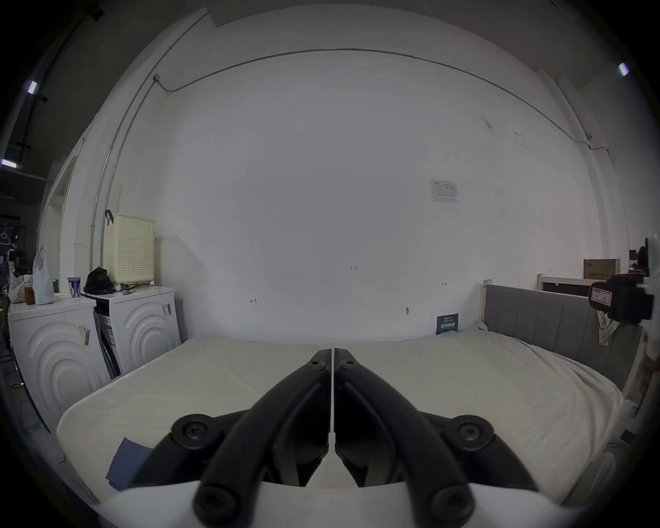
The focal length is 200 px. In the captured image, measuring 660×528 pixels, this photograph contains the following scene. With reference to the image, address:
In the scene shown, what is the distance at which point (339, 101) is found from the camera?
3.853 feet

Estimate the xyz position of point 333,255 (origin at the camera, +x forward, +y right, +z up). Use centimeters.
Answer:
(118.0, 2.2, 5.5)

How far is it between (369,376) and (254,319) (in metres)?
1.258

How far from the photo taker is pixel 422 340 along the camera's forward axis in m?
1.064

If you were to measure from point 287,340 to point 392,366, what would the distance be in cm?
67.9

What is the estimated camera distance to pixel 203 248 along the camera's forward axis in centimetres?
120.4

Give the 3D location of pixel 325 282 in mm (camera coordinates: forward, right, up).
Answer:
(1178, -30, -109)

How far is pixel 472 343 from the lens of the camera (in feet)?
2.824

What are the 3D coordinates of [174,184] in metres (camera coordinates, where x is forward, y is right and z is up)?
(1.212, -1.309, 0.678)

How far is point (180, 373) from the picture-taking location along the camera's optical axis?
0.610 metres

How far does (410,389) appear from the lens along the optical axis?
0.597 m

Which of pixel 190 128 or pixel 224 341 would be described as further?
pixel 190 128

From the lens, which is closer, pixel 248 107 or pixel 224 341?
pixel 224 341

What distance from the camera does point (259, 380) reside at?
2.234 feet

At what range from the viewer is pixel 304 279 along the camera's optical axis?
3.877 feet

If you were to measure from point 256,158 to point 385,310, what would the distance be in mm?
1355

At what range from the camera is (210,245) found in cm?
120.3

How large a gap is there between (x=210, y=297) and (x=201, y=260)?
27.9cm

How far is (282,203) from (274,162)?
12.35 inches

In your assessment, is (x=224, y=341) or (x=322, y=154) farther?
(x=322, y=154)

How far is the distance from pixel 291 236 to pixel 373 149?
814 millimetres
